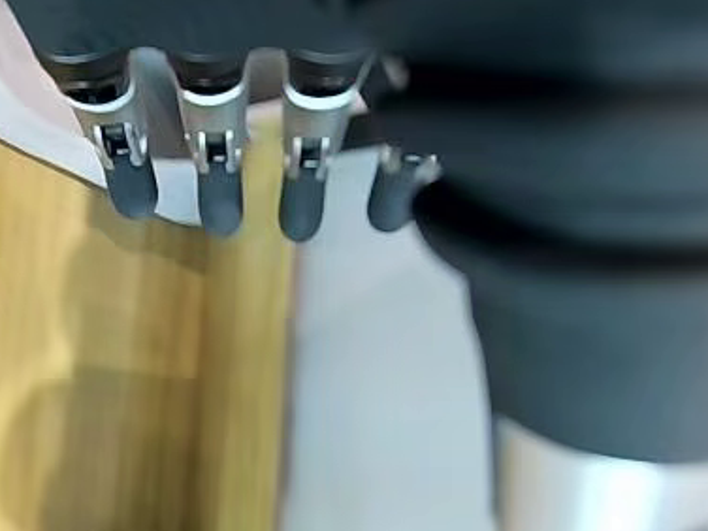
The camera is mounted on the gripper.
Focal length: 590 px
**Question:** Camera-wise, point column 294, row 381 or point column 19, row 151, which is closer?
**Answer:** Point column 19, row 151.

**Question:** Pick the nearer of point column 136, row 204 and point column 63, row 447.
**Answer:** Point column 136, row 204.

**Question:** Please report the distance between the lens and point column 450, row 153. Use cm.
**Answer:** 5.5 cm.

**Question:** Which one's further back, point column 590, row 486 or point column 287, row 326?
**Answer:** Point column 287, row 326.

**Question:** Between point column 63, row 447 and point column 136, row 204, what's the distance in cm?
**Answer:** 21.1 cm.

